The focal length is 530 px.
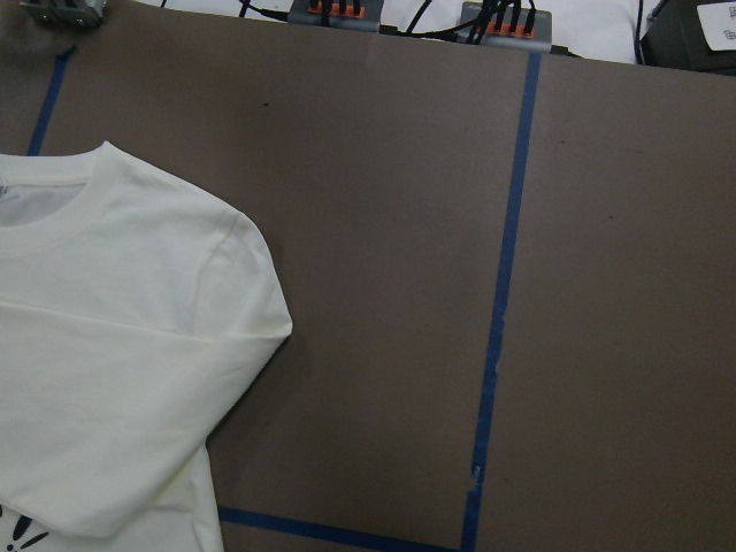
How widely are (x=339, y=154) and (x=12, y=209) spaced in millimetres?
272

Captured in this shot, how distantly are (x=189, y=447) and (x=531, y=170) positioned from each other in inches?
13.03

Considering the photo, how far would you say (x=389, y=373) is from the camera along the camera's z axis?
1.302ft

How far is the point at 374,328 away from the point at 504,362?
100 millimetres

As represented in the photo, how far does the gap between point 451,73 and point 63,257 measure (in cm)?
34.9

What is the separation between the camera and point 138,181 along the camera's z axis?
0.432 metres

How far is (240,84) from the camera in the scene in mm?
450

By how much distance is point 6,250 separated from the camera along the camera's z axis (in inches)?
16.81

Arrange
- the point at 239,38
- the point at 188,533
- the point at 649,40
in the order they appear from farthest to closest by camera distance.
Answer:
the point at 649,40
the point at 239,38
the point at 188,533

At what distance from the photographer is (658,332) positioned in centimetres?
39.5

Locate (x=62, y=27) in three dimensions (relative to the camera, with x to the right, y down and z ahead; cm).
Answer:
(-27.1, -21.8, 46.7)

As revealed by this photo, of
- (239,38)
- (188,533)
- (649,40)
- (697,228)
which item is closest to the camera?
(188,533)

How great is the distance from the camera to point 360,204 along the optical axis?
425 millimetres

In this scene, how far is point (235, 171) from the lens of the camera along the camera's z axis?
434 millimetres

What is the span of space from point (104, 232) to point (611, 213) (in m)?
0.402

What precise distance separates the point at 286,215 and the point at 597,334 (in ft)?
0.836

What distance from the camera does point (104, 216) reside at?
42.9 cm

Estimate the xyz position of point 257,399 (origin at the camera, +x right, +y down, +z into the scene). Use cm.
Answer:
(-8.4, 9.4, 39.7)

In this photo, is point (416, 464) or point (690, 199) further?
point (690, 199)

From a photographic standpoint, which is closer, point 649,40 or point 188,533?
point 188,533

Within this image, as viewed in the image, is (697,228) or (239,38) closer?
(697,228)

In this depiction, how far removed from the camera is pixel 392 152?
43.2 centimetres

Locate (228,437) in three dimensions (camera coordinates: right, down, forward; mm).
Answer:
(-104, 120, 391)
